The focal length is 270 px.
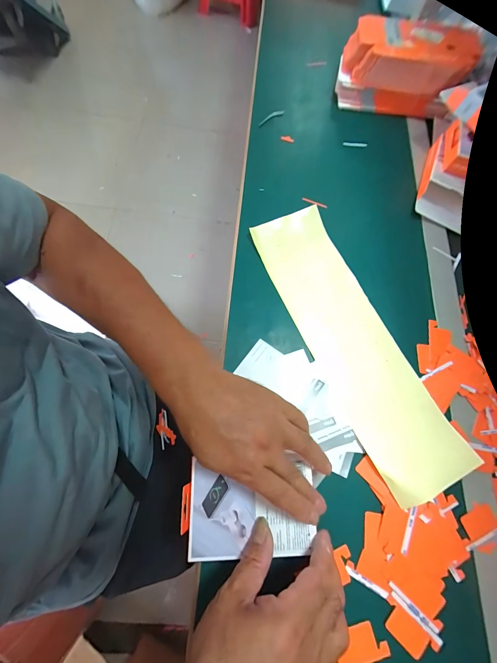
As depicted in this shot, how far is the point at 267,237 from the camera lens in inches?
16.03

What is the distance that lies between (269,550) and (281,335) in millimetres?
231

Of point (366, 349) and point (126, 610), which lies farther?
point (126, 610)

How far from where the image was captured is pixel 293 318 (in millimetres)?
371

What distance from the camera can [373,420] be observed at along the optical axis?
1.055 ft

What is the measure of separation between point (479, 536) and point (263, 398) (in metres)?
0.29

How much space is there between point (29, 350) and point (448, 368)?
49.0 centimetres

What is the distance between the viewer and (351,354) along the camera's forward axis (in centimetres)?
35.1

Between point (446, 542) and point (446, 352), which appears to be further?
point (446, 352)

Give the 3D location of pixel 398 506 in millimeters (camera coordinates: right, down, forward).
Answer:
(163, 192, 291)

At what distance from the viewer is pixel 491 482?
31.1cm

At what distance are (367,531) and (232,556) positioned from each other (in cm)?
14.9

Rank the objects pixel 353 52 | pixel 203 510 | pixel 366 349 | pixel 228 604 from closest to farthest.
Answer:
1. pixel 228 604
2. pixel 203 510
3. pixel 366 349
4. pixel 353 52

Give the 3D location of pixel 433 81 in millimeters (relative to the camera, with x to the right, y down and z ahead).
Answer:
(309, -417, 462)

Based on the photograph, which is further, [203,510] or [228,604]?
[203,510]

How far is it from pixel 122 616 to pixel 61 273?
114.6 centimetres

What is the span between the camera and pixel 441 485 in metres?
0.29

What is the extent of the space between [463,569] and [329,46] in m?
0.88

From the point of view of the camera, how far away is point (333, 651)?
211mm

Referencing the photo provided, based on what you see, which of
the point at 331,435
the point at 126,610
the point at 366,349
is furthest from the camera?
the point at 126,610

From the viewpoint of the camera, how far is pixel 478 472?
0.31m

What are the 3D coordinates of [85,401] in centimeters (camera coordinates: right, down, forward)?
(-19.9, 8.6, 33.0)

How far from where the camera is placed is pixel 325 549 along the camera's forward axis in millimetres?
240
